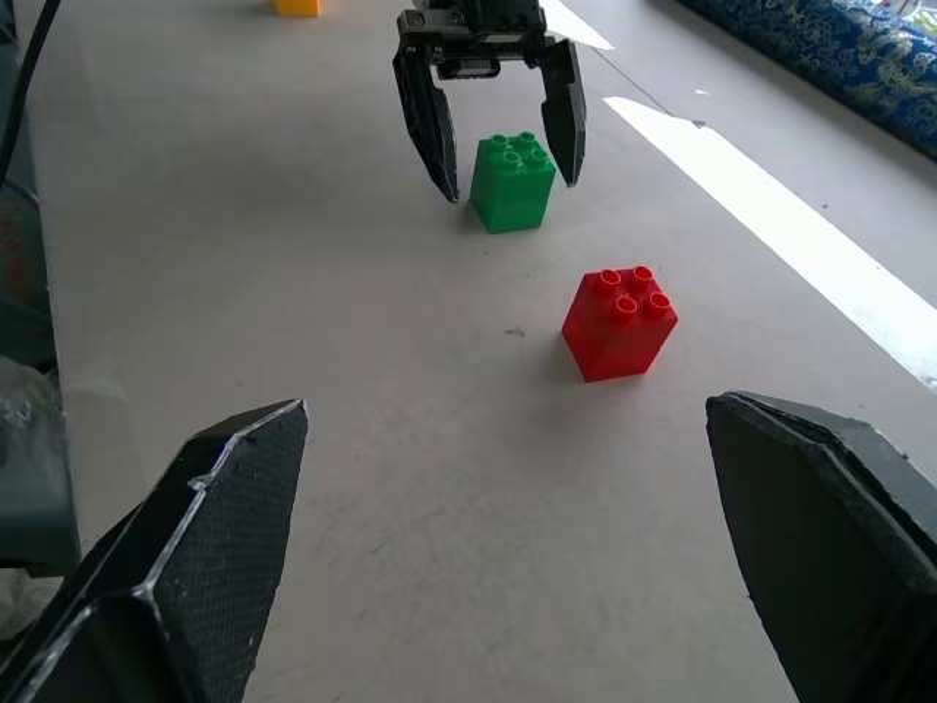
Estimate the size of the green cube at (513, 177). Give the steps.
Actual size ≈ 4.4 cm
Edges: (505, 230), (520, 134)
Size in pixels = sqrt((520 - 505)^2 + (230 - 134)^2) = 97 px
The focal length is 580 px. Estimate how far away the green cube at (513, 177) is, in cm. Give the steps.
Depth = focal length * actual size / size in pixels = 580 * 4.4 / 97 = 26.3 cm
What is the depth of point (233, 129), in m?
0.307
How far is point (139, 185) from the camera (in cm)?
27.1
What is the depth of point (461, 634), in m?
0.168
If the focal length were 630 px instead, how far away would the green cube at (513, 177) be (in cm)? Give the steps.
Depth = focal length * actual size / size in pixels = 630 * 4.4 / 97 = 28.6 cm
